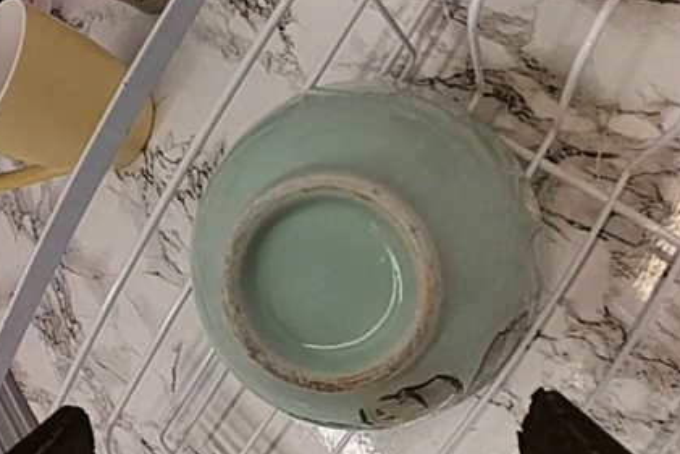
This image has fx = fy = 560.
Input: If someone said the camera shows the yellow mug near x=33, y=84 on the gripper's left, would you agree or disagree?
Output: agree
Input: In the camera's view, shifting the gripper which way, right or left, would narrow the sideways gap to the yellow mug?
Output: left
